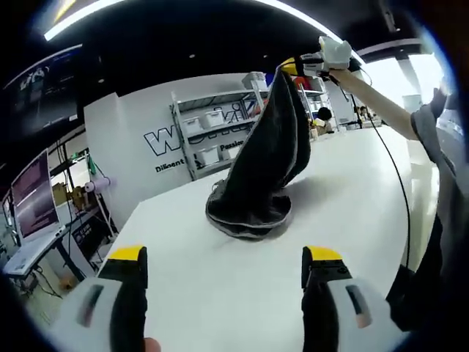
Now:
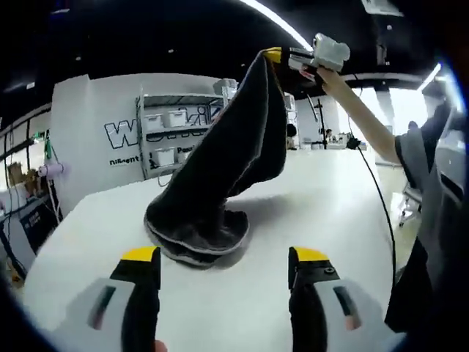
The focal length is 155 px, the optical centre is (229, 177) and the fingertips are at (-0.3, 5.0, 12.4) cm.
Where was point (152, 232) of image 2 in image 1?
[214, 221]
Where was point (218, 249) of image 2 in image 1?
[269, 224]
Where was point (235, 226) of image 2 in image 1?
[282, 206]
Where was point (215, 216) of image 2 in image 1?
[265, 202]
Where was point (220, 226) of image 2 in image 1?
[270, 208]
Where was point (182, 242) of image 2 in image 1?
[241, 223]
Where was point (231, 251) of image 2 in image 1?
[279, 224]
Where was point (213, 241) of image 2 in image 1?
[264, 219]
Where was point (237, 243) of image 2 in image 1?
[283, 218]
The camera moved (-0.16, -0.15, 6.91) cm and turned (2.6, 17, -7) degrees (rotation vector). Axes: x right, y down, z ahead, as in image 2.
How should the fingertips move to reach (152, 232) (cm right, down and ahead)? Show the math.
Match in image 1: (214, 221)
Lens distortion: too large to triangulate
Estimated depth: about 27.1 cm
Right of the camera: about -15.7 cm
Down from the camera: about 11.2 cm
From the fingertips = (right, down, depth) - fingertips = (-15.7, 11.2, 27.1) - (-0.3, 5.0, 12.4) = (-15.4, 6.2, 14.7) cm
Between the fingers? no
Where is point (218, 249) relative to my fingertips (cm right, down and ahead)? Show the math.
Match in image 1: (269, 224)
Lens distortion: too large to triangulate
Estimated depth: about 19.2 cm
Right of the camera: about -1.5 cm
Down from the camera: about 9.7 cm
From the fingertips = (right, down, depth) - fingertips = (-1.5, 9.7, 19.2) - (-0.3, 5.0, 12.4) = (-1.2, 4.7, 6.8) cm
Between the fingers? no
